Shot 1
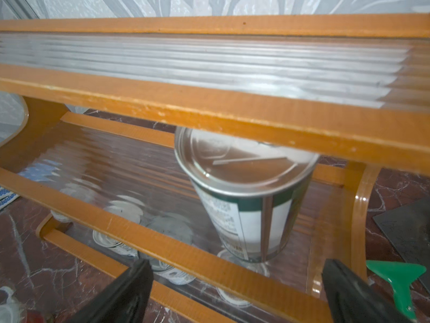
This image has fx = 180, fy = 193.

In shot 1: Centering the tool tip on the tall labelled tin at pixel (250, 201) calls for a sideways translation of 5 millimeters right.
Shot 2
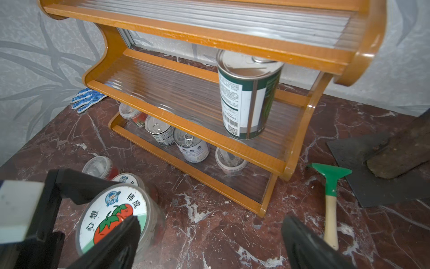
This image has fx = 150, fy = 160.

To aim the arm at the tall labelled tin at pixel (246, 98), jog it 40 millimeters right and 47 millimeters up.
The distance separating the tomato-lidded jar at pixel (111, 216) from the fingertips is 152 millimeters.
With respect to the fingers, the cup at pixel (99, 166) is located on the left.
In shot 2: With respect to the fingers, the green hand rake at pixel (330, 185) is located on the right.
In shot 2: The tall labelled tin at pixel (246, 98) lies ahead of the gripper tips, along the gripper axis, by 108 millimeters.
